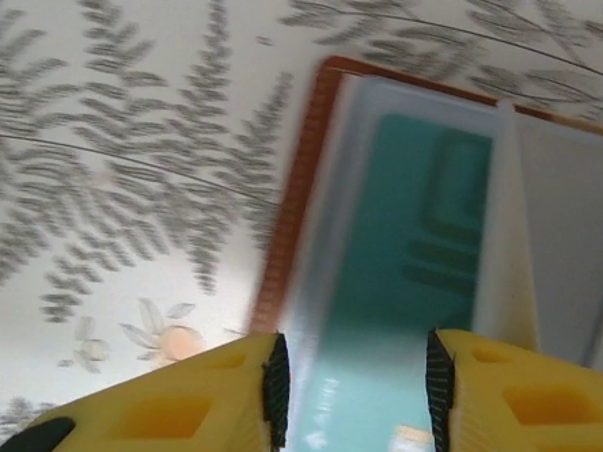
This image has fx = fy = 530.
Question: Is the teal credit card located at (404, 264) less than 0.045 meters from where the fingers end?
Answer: yep

